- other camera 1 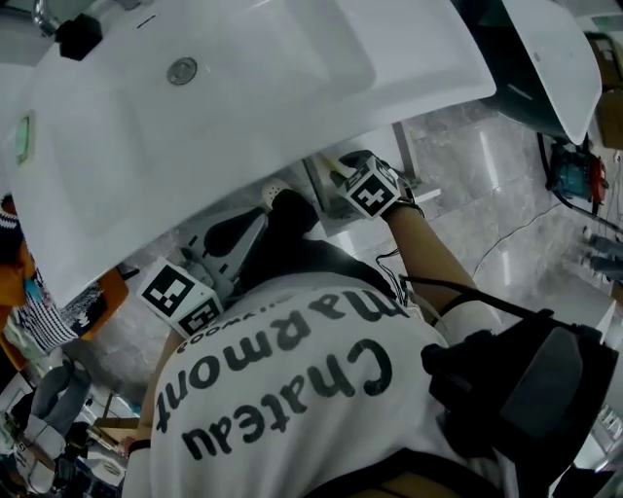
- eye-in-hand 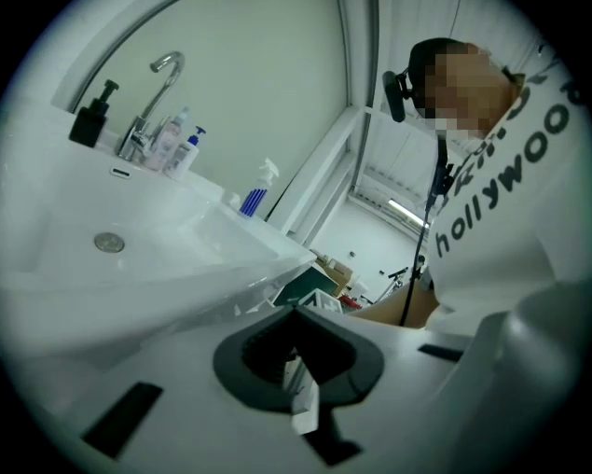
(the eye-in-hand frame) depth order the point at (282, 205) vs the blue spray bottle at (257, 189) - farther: point at (282, 205)
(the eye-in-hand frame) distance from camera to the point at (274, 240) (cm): 45.3
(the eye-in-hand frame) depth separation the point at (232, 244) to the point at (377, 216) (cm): 340.0
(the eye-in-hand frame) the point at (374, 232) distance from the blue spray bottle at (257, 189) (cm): 407.9
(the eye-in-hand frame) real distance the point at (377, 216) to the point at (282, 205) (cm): 344.3
